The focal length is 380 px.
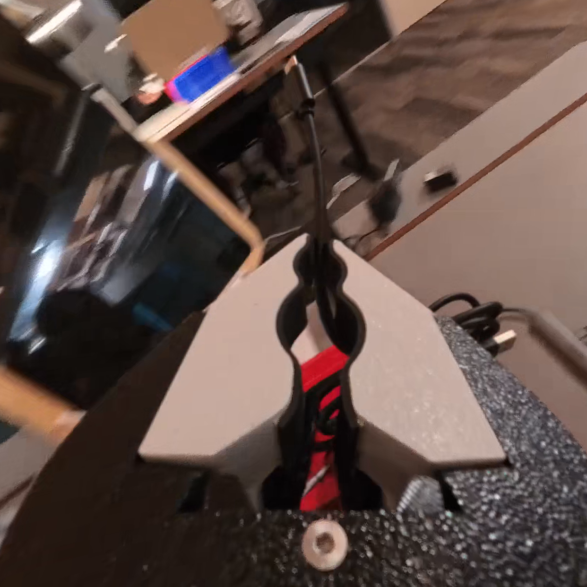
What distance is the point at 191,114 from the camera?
5.241 feet

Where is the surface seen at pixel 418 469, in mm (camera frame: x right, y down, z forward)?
(21, 29, 63)

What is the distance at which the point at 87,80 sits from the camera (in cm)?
323.7

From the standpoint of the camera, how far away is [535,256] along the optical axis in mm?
499

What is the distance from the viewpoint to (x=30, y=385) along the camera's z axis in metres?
0.412

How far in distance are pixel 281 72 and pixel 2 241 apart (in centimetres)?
157.2

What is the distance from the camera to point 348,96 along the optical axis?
336.5cm

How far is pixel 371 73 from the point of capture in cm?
344.7

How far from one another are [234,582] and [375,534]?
0.018 m

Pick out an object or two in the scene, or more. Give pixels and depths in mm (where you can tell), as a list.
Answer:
- grey stick-shaped hub (579, 361): 387 mm
- thin black USB-C cable (317, 170)
- grey table (530, 219): 543 mm

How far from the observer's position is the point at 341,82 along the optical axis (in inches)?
145.49

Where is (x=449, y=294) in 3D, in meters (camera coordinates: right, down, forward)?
(0.230, 0.000, 0.537)

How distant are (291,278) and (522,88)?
3.092 ft

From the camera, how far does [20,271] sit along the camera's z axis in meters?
0.416

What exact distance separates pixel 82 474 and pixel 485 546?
0.061 meters
